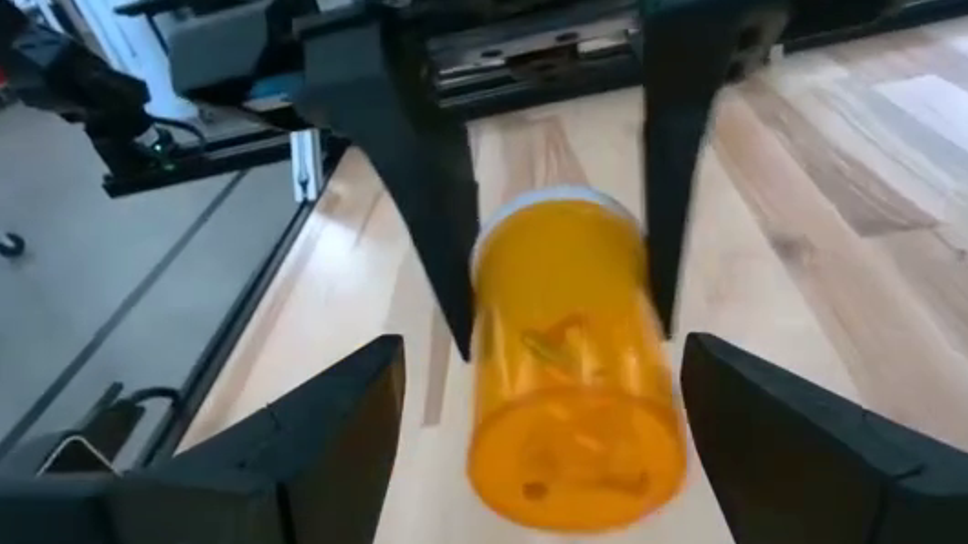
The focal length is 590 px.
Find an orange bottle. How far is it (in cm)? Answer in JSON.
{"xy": [578, 440], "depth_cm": 10.8}
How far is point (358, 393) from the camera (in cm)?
7.9
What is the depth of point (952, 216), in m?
0.31
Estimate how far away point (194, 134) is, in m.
0.68
